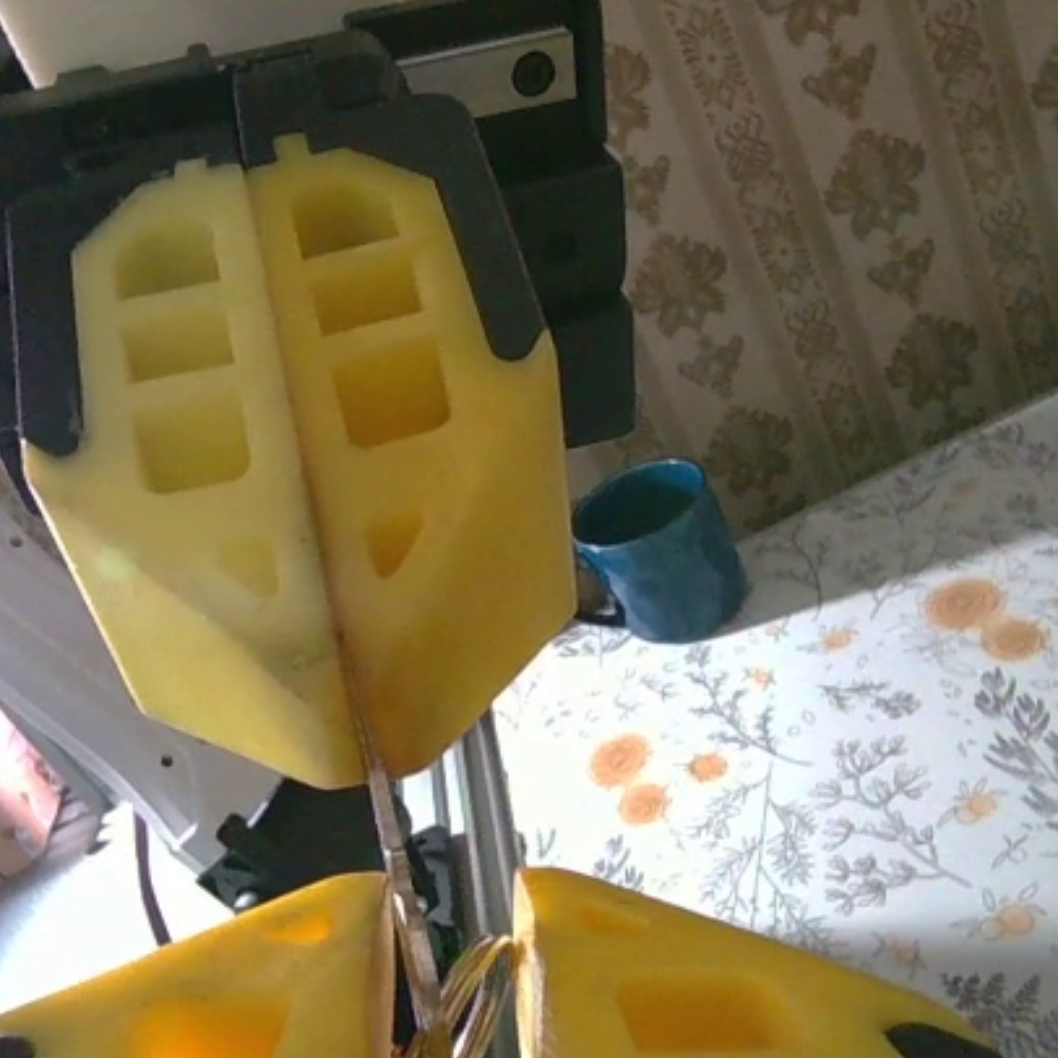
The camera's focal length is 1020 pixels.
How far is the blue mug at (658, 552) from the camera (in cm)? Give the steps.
True size: about 11.3 cm
Endpoints: (651, 463), (666, 642)
Apparent size = sqrt((666 - 651)^2 + (642 - 463)^2) = 180 px
Distance = focal length * true size / apparent size = 1020 * 11.3 / 180 = 64.0 cm
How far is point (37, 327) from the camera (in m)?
0.101
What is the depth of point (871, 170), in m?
0.663
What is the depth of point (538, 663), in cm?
68.7
